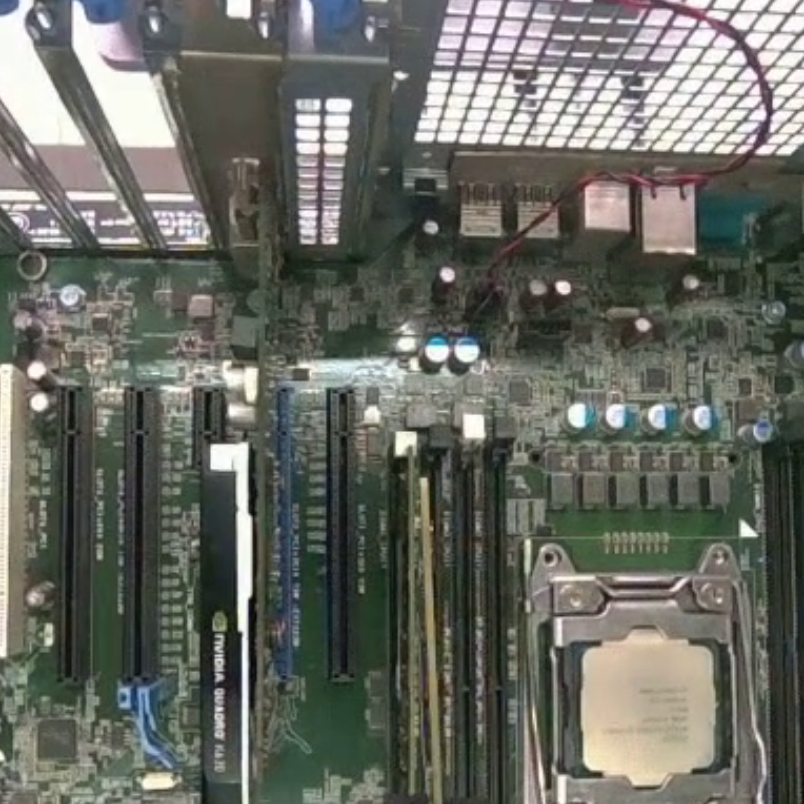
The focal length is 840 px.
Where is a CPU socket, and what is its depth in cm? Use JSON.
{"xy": [642, 739], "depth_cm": 26.0}
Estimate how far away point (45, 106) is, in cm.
17.8
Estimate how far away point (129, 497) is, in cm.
25.8
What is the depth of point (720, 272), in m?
0.278
